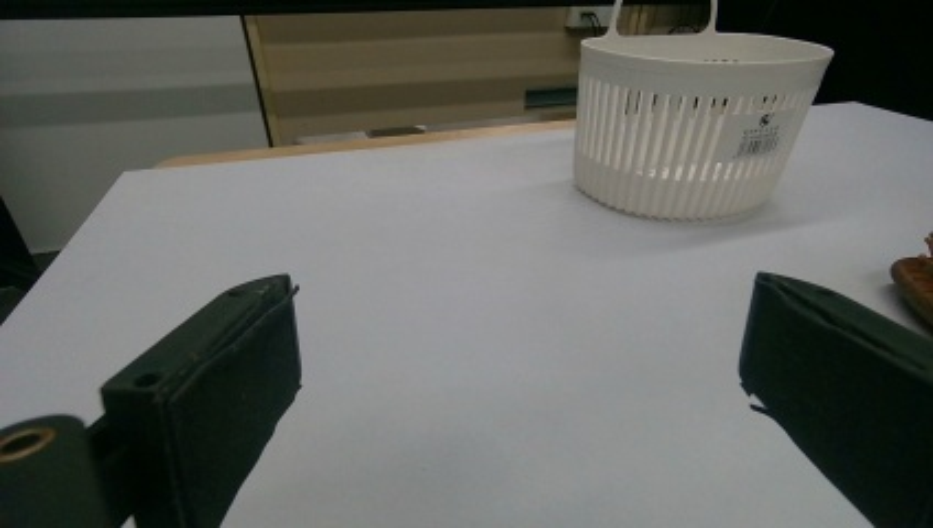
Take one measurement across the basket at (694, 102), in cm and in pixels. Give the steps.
Real span ≈ 14.4 cm
Edges: (581, 69), (786, 155)
Span in the image = √((786 − 581)² + (155 − 69)²) = 222 px
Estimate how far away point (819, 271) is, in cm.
27.1
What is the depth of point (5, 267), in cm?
107.9
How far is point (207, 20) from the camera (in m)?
1.171
